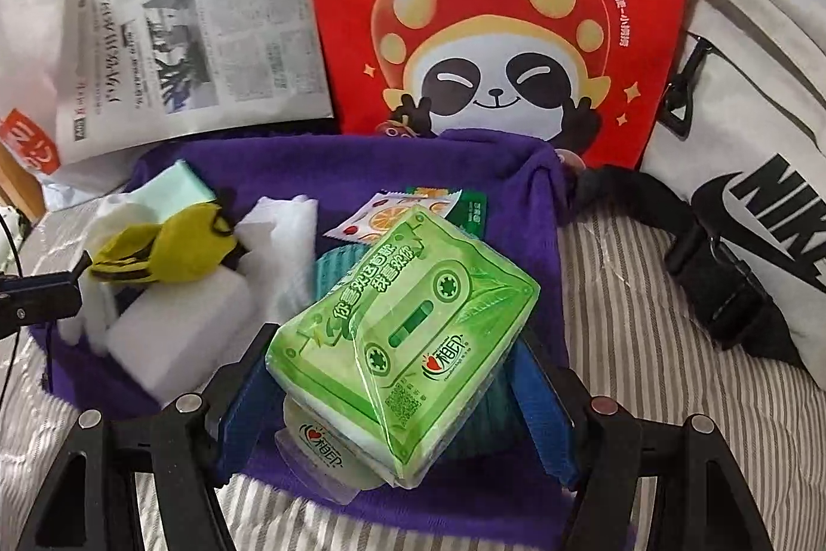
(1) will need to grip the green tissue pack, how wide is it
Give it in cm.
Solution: Approximately 5.2 centimetres
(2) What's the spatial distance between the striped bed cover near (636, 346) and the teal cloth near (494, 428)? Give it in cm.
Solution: Approximately 10.1 centimetres
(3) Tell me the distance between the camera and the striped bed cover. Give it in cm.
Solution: Approximately 16.7 centimetres
